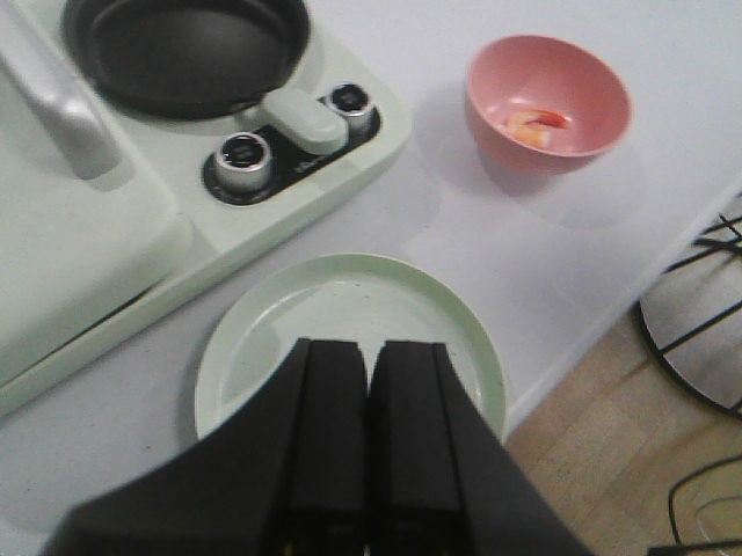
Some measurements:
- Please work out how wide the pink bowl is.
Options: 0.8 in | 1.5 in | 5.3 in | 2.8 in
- 5.3 in
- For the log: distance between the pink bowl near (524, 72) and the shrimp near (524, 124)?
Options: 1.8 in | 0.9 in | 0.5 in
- 1.8 in
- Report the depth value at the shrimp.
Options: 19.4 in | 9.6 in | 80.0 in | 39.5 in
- 19.4 in
